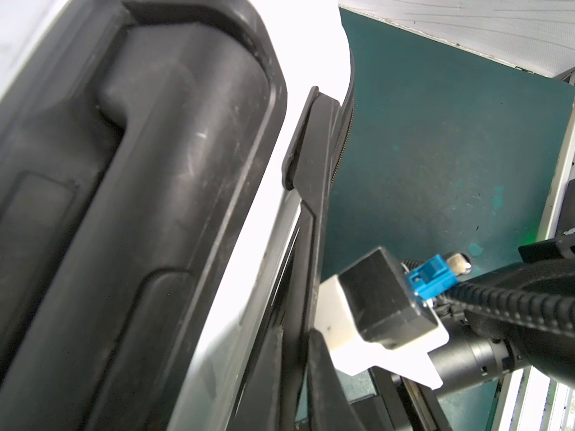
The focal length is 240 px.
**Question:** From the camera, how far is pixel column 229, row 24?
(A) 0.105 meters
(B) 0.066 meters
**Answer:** B

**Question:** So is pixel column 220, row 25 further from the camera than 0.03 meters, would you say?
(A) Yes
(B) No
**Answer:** A

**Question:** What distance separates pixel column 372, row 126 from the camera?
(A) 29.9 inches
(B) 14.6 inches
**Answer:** B

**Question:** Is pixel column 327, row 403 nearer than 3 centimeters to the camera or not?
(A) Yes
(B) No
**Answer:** B

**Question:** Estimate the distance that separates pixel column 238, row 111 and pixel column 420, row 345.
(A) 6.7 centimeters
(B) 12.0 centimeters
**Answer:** B

